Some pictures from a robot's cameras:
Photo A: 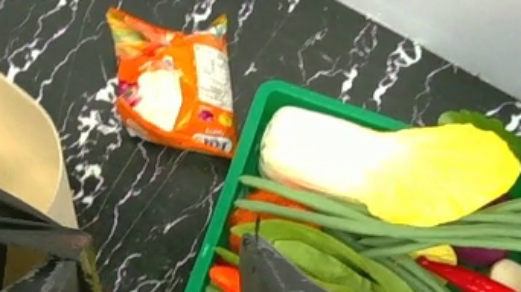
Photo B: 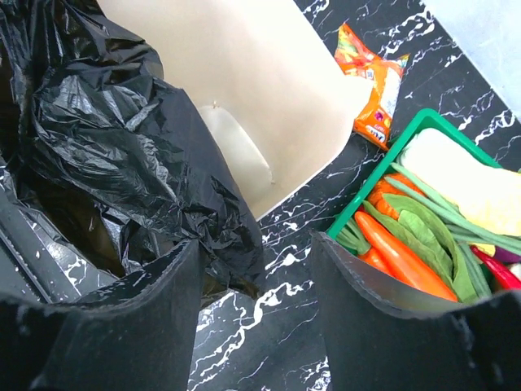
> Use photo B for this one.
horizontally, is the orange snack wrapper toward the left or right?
right
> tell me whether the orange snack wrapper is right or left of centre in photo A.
left
